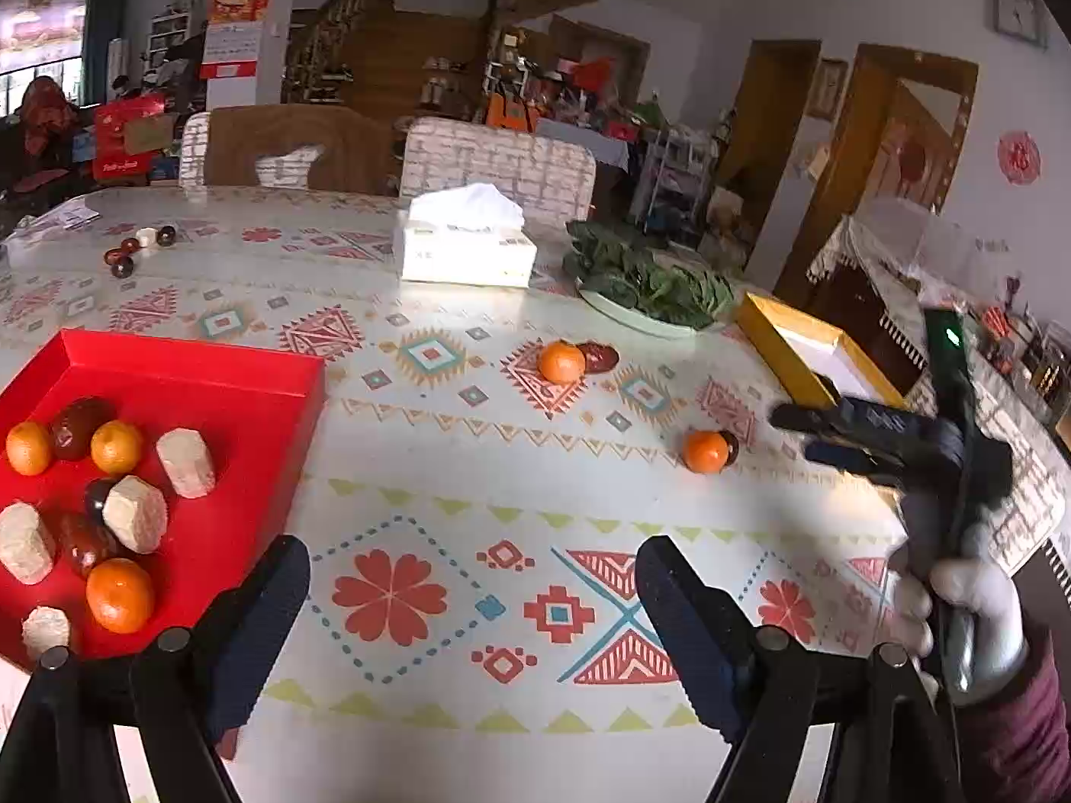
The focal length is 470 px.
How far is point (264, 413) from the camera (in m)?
0.285
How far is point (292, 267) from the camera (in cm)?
45.7
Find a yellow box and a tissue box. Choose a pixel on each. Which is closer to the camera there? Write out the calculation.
Yellow box: at (765, 319), depth ≈ 50.8 cm
Tissue box: at (435, 254), depth ≈ 44.5 cm
Compare the depths: 44.5 < 50.8
Closer to the camera: tissue box
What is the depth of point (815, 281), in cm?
155.9
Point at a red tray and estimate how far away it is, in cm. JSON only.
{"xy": [252, 402], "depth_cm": 29.0}
